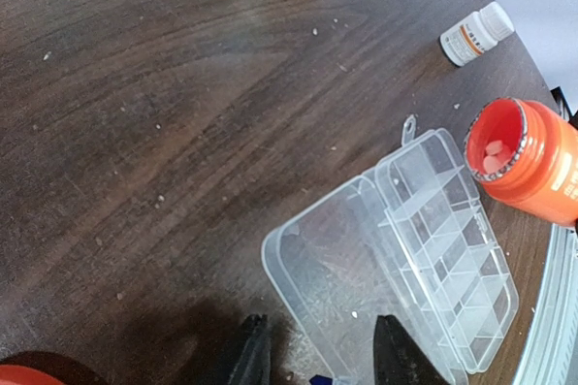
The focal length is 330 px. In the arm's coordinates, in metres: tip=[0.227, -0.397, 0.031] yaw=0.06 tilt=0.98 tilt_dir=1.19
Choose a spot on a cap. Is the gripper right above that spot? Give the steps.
Cap: at (497, 21)
Going straight down, the gripper lands at: (290, 326)
Gap right in the picture ≈ 0.134 m
Gap up in the picture ≈ 0.193 m
Picture right, in the arm's axes = (cos(yaw), sin(yaw)) = (cos(0.06), sin(0.06)) = (0.998, 0.060)
Picture up, in the arm's axes = (-sin(yaw), cos(yaw)) = (-0.060, 0.998)
Move = gap right × picture right + gap up × picture up = 0.134 × (0.998, 0.060) + 0.193 × (-0.060, 0.998) = (0.122, 0.201) m
New position = tip + move = (0.227, -0.397) + (0.122, 0.201) = (0.349, -0.196) m
Length of the move = √(0.122² + 0.201²) = 0.235 m
Lined up (within 0.02 m)? 0.235 ≥ 0.02, so no
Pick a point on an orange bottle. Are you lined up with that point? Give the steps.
Orange bottle: at (557, 176)
Going straight down, the gripper lands at: (290, 326)
Gap right in the picture ≈ 0.094 m
Gap up in the picture ≈ 0.055 m
Picture right, in the arm's axes = (cos(yaw), sin(yaw)) = (cos(0.06), sin(0.06)) = (0.998, 0.060)
Picture up, in the arm's axes = (-sin(yaw), cos(yaw)) = (-0.060, 0.998)
Move = gap right × picture right + gap up × picture up = 0.094 × (0.998, 0.060) + 0.055 × (-0.060, 0.998) = (0.091, 0.061) m
New position = tip + move = (0.227, -0.397) + (0.091, 0.061) = (0.318, -0.336) m
Length of the move = √(0.091² + 0.061²) = 0.110 m
Lined up (within 0.02 m)? 0.110 ≥ 0.02, so no
